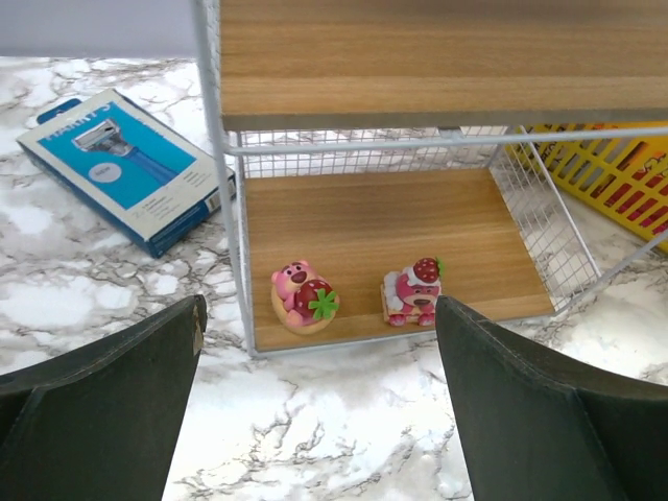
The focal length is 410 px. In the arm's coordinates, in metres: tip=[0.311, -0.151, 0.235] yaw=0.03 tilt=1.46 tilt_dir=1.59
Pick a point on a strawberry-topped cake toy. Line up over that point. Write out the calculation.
Strawberry-topped cake toy: pixel (411, 291)
Spot straight below the gripper: (293, 425)
Offset right in the picture ~ 0.089 m
Offset up in the picture ~ 0.094 m
Picture right, in the arm's axes = (cos(yaw), sin(yaw)) = (cos(0.03), sin(0.03)) = (1.000, 0.030)
Picture up, in the arm's axes = (-sin(yaw), cos(yaw)) = (-0.030, 1.000)
Move = offset right * picture right + offset up * picture up = 0.089 * (1.000, 0.030) + 0.094 * (-0.030, 1.000) = (0.086, 0.097) m
New position = tip + move = (0.311, -0.151) + (0.086, 0.097) = (0.397, -0.054) m
Length of the move = sqrt(0.086**2 + 0.097**2) = 0.130 m
Lined up already (within 0.02 m)? 0.130 >= 0.02, so no
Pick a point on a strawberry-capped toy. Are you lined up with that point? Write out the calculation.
Strawberry-capped toy: pixel (305, 302)
Spot straight below the gripper: (293, 425)
Offset right in the picture ~ 0.001 m
Offset up in the picture ~ 0.079 m
Picture right, in the arm's axes = (cos(yaw), sin(yaw)) = (cos(0.03), sin(0.03)) = (1.000, 0.030)
Picture up, in the arm's axes = (-sin(yaw), cos(yaw)) = (-0.030, 1.000)
Move = offset right * picture right + offset up * picture up = 0.001 * (1.000, 0.030) + 0.079 * (-0.030, 1.000) = (-0.001, 0.079) m
New position = tip + move = (0.311, -0.151) + (-0.001, 0.079) = (0.310, -0.072) m
Length of the move = sqrt((-0.001)**2 + 0.079**2) = 0.079 m
Lined up (within 0.02 m)? 0.079 >= 0.02, so no
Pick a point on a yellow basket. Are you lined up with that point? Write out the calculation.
Yellow basket: pixel (618, 176)
Spot straight below the gripper: (293, 425)
Offset right in the picture ~ 0.333 m
Offset up in the picture ~ 0.246 m
Picture right, in the arm's axes = (cos(yaw), sin(yaw)) = (cos(0.03), sin(0.03)) = (1.000, 0.030)
Picture up, in the arm's axes = (-sin(yaw), cos(yaw)) = (-0.030, 1.000)
Move = offset right * picture right + offset up * picture up = 0.333 * (1.000, 0.030) + 0.246 * (-0.030, 1.000) = (0.326, 0.256) m
New position = tip + move = (0.311, -0.151) + (0.326, 0.256) = (0.637, 0.105) m
Length of the move = sqrt(0.326**2 + 0.256**2) = 0.415 m
Lined up (within 0.02 m)? 0.415 >= 0.02, so no
